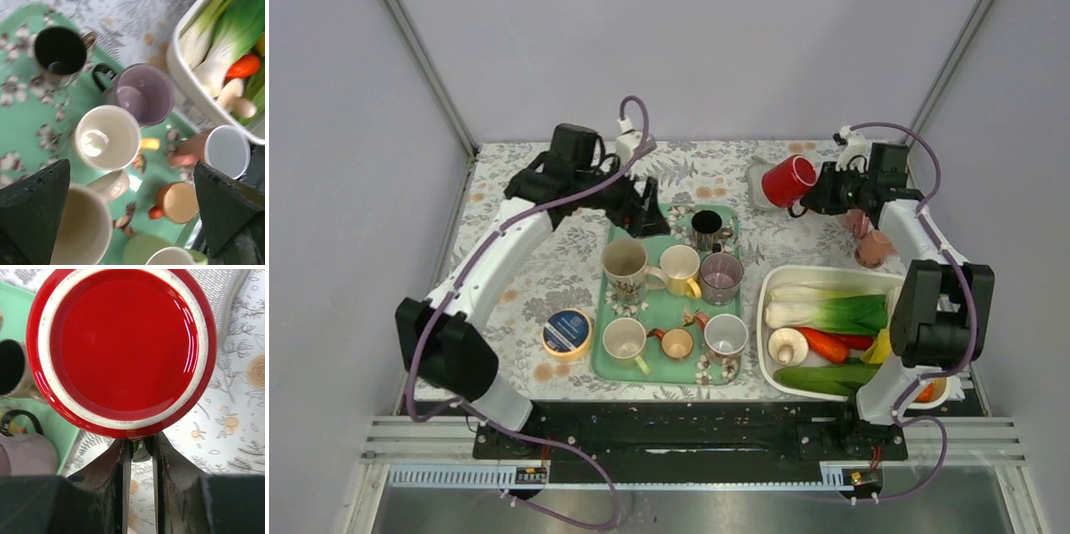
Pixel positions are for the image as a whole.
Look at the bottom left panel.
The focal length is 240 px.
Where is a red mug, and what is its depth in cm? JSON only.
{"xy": [122, 346], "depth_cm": 10.1}
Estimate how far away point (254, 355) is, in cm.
26.4
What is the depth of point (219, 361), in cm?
27.7
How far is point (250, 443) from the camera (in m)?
0.258
